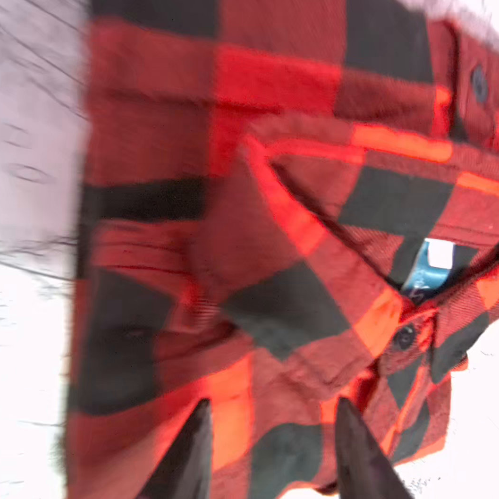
Answer false or true: in the wrist camera view, the gripper is to the right of the dark button located at (x=478, y=80).
false
To approach the dark button located at (x=478, y=80) from its side facing away from the gripper, should you come in from the right or left, in the camera's view?
right
